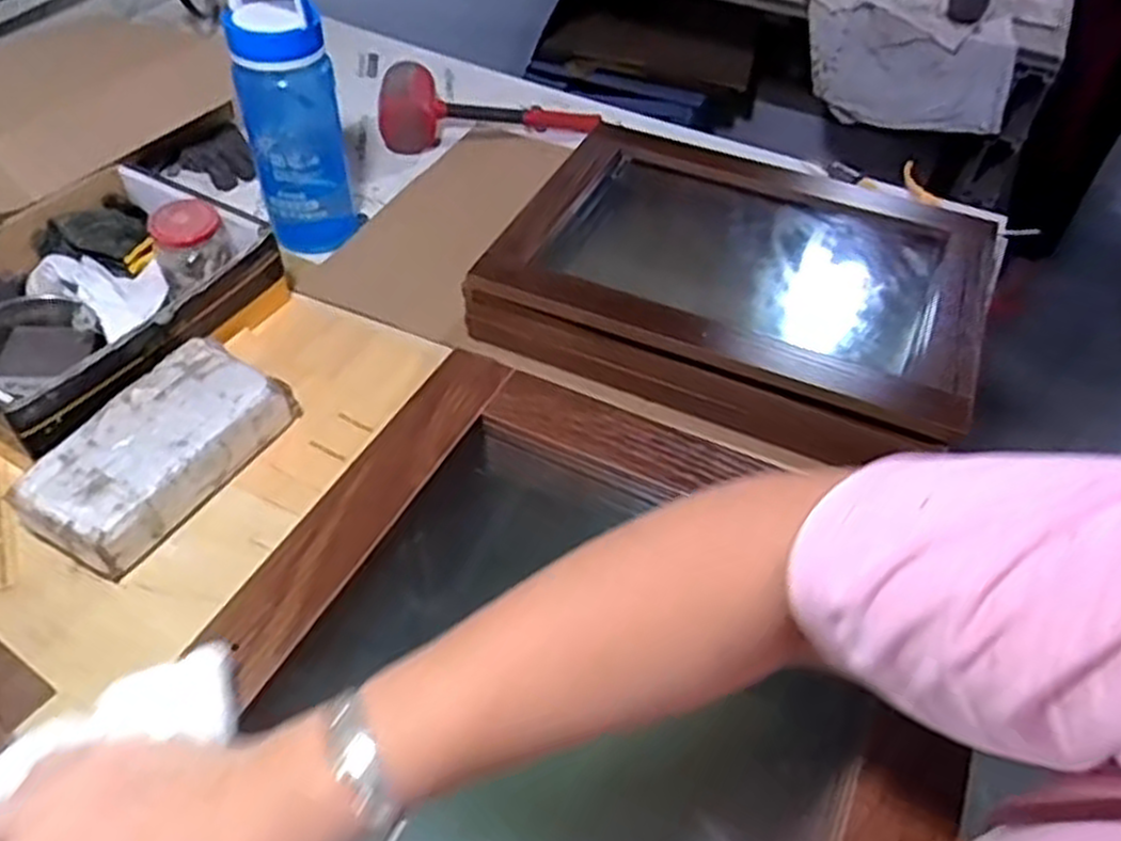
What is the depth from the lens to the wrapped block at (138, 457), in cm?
71.1
